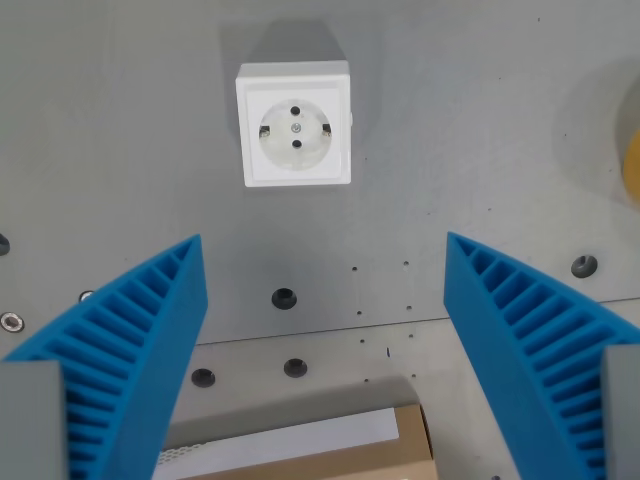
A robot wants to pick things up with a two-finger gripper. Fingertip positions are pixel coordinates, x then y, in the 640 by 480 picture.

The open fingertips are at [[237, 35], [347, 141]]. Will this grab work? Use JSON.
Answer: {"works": false, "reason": "finger_hits_object"}

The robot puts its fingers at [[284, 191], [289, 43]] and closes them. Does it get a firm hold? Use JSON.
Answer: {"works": true}

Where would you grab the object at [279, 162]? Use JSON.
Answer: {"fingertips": [[225, 122], [365, 119]]}

